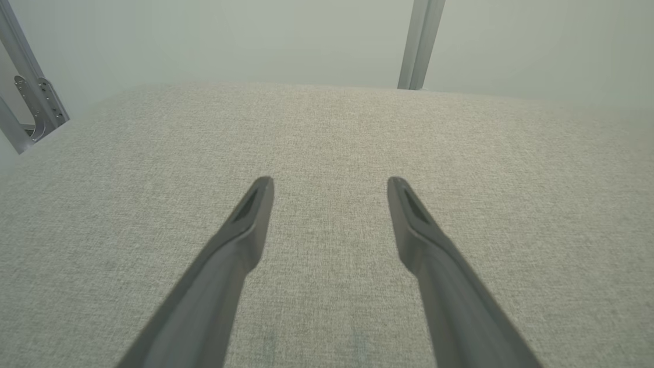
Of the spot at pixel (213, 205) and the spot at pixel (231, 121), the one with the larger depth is the spot at pixel (231, 121).
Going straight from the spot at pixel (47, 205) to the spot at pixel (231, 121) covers 17.9 centimeters.
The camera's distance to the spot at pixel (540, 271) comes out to 19.1 centimeters.
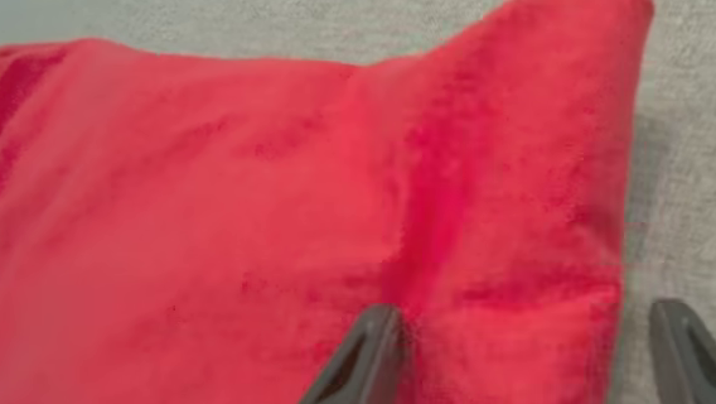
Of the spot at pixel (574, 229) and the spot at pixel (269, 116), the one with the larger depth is the spot at pixel (269, 116).
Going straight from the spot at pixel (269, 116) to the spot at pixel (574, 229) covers 7.8 centimeters.
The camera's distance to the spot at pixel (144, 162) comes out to 15.8 centimeters.
